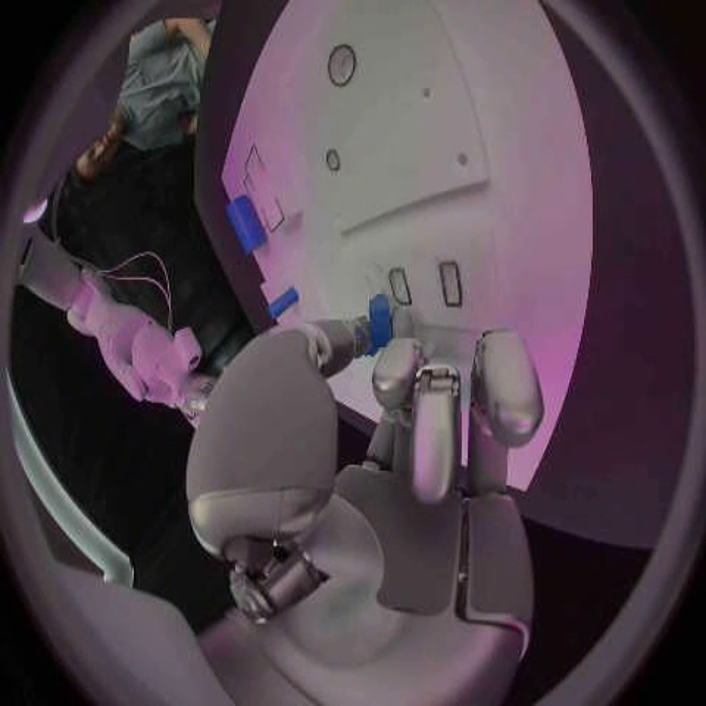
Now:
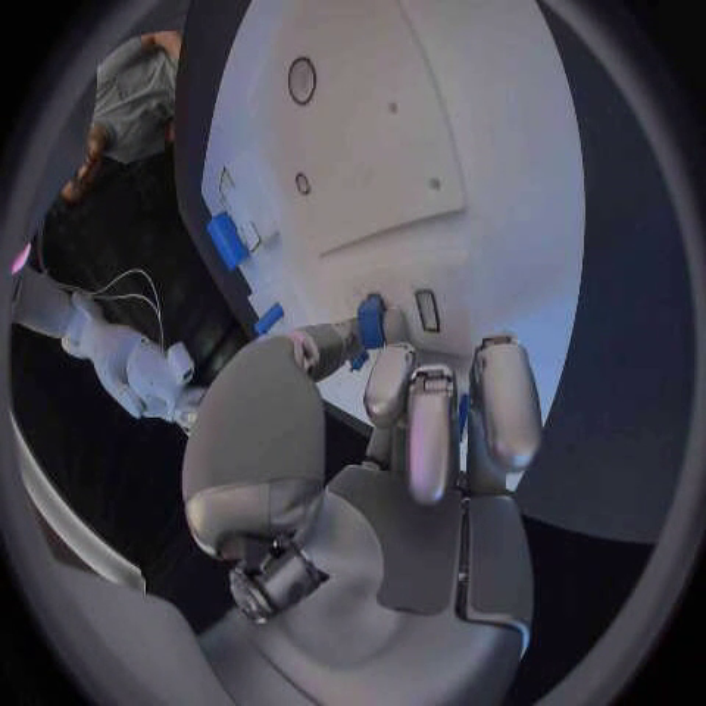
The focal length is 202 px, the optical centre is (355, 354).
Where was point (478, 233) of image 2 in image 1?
[500, 207]
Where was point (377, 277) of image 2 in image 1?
[400, 252]
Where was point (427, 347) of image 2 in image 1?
[445, 325]
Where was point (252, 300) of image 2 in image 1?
[264, 288]
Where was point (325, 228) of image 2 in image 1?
[352, 203]
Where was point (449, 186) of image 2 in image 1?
[474, 160]
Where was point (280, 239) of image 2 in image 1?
[302, 219]
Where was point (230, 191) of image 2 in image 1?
[256, 170]
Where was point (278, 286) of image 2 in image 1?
[295, 269]
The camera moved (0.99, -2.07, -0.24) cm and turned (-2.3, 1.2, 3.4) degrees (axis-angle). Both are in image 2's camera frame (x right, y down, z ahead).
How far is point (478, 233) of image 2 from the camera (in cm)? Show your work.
Match in image 1: (500, 207)
Lens distortion: too large to triangulate
Estimated depth ≈ 7.4 cm
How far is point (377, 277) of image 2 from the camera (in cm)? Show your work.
Match in image 1: (400, 252)
Lens distortion: too large to triangulate
Estimated depth ≈ 12.1 cm
